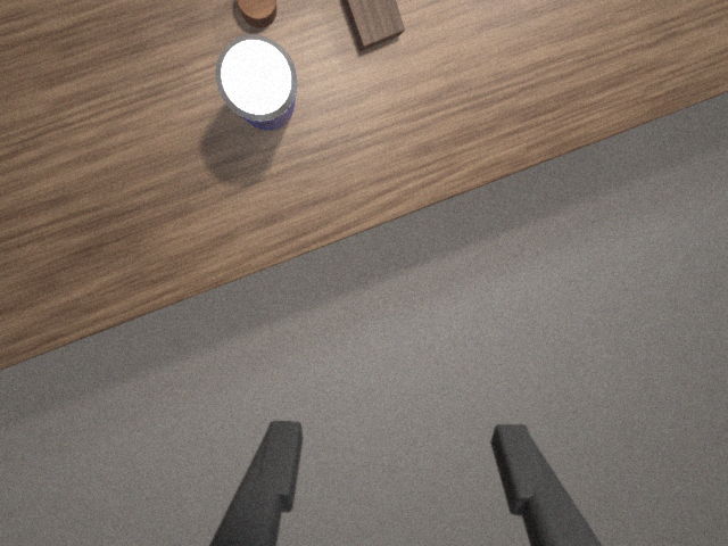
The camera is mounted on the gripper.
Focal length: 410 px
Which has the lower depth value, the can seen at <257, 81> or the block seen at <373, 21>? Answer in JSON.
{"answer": "can"}
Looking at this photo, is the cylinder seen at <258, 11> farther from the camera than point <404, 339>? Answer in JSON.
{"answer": false}
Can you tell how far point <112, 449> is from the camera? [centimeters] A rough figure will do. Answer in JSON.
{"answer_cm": 133}
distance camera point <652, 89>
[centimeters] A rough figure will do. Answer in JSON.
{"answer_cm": 46}
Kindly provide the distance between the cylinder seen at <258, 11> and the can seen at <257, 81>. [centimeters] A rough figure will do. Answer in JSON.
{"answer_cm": 13}
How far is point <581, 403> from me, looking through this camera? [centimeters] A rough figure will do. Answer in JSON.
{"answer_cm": 162}
